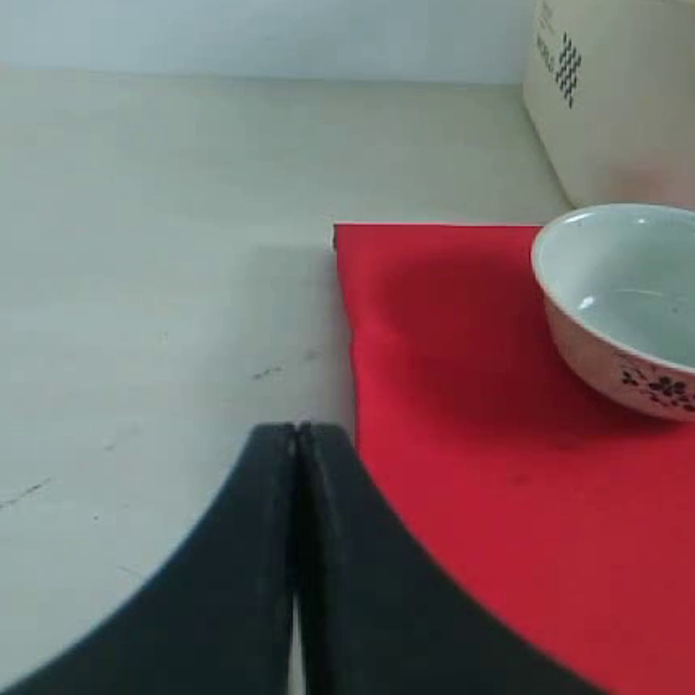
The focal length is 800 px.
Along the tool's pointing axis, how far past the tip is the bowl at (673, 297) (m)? 0.263 meters
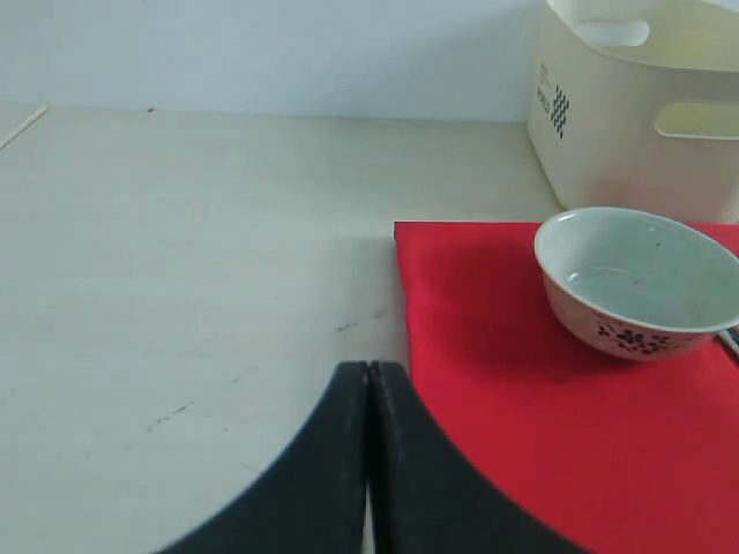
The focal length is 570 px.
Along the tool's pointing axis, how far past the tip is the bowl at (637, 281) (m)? 0.264 meters
